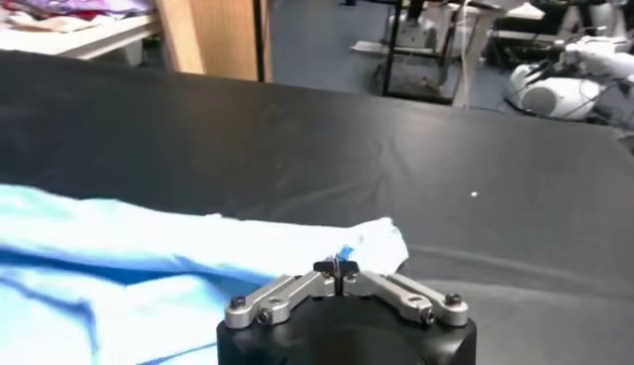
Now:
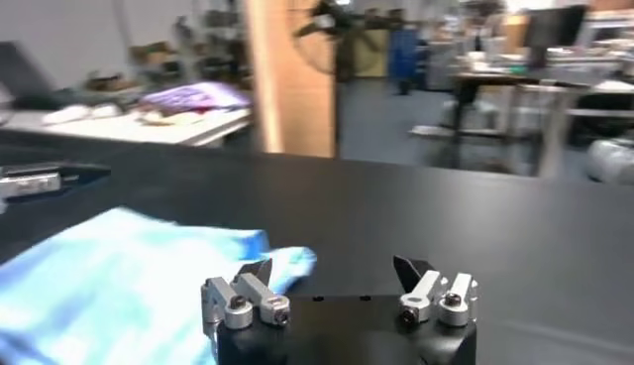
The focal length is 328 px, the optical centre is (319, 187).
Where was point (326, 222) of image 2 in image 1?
[194, 144]
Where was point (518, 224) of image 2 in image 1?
[372, 145]
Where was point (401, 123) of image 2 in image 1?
[344, 38]
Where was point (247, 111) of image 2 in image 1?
[147, 18]
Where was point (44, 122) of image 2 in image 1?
out of view
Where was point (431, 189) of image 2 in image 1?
[308, 111]
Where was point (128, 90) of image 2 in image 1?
out of view
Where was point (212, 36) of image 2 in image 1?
out of view
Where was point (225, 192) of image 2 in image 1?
[97, 113]
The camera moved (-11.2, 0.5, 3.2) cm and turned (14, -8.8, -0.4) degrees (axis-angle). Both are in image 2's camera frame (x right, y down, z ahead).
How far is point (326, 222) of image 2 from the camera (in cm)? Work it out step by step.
In image 1: (194, 144)
Lens distortion: small
Corrected for the turn = (194, 144) rotated by (-14, 8.8, 0.4) degrees = (249, 224)
Parallax in x = 249 - 326 = -77 px
Pixels from centre = 249 - 319 = -70 px
Depth = (focal length * move right - pixels from centre * move ahead) / parallax = (328 * (-11.2) - (-70) * 3.2) / (-77) = (-3673.6 - (-224)) / (-77) = -3449.6 / (-77) = 44.8 cm
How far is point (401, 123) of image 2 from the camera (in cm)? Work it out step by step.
In image 1: (344, 38)
Lens distortion: small
Corrected for the turn = (344, 38) rotated by (-14, 8.8, 0.4) degrees = (393, 125)
Parallax in x = 393 - 401 = -8 px, too small to triangulate
Estimated depth ~ 399.2 cm
